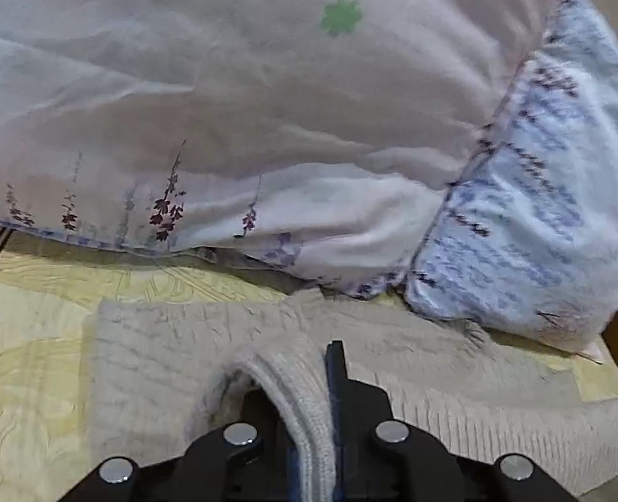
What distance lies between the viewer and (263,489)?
0.226ft

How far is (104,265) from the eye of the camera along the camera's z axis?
0.26 meters

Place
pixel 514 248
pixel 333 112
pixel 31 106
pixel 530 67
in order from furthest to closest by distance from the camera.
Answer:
pixel 514 248 → pixel 530 67 → pixel 333 112 → pixel 31 106

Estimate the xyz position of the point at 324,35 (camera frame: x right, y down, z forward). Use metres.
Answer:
(0.008, -0.116, 0.195)

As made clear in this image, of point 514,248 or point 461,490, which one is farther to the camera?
point 514,248

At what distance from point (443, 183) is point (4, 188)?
0.34 meters

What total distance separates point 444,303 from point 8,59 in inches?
15.25

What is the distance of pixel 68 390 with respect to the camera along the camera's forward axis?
0.19m

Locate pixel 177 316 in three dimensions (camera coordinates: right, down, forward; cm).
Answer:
(-8.5, 4.2, 24.7)

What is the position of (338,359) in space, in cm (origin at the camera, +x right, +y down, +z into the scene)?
(0.8, 3.0, 10.8)

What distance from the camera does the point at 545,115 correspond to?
0.31 meters

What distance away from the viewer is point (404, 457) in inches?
2.85

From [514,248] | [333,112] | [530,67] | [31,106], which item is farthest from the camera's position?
[514,248]

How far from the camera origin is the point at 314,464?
7.7 centimetres

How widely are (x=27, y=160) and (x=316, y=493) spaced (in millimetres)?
216

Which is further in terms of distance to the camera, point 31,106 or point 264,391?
point 31,106

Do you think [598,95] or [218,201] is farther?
[598,95]

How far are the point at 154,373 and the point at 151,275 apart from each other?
0.278 feet

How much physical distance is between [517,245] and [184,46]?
33.1 centimetres

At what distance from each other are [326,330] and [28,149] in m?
0.24

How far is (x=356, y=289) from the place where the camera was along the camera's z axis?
0.35 meters

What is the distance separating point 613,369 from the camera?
56.5 centimetres

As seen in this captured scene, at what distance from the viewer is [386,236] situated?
314 mm
